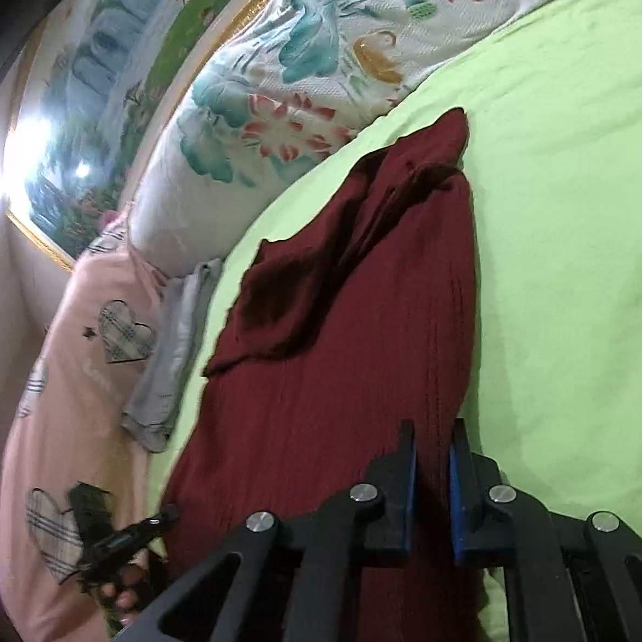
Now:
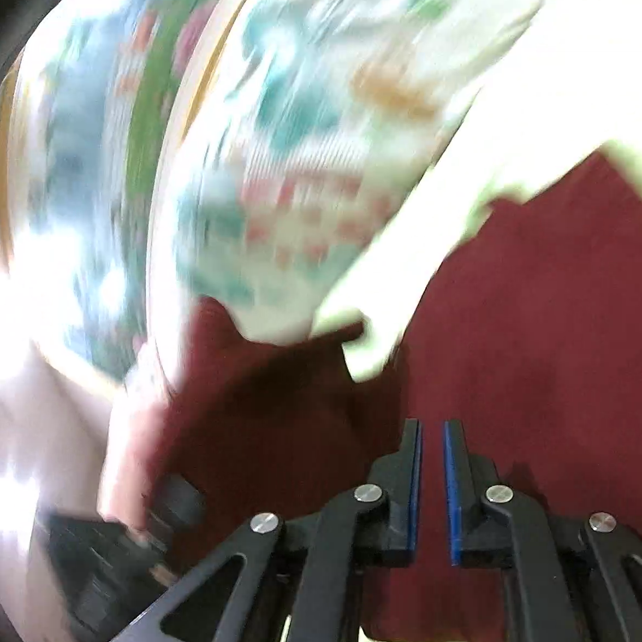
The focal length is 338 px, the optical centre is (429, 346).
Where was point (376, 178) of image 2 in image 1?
[347, 111]
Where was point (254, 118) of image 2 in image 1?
[280, 48]
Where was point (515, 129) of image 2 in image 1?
[436, 98]
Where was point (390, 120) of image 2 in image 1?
[370, 76]
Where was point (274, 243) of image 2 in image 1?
[262, 138]
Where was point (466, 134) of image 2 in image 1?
[414, 97]
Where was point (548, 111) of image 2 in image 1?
[456, 91]
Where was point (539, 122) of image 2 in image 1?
[448, 96]
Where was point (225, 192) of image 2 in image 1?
[242, 92]
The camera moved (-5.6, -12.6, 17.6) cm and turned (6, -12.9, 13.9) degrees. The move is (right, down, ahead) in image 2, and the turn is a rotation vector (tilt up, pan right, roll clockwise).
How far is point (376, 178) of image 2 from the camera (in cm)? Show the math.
Match in image 1: (347, 111)
Lens distortion: too large to triangulate
Depth ≈ 40.9 cm
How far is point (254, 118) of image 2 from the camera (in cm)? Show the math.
Match in image 1: (280, 48)
Lens distortion: too large to triangulate
Depth ≈ 35.1 cm
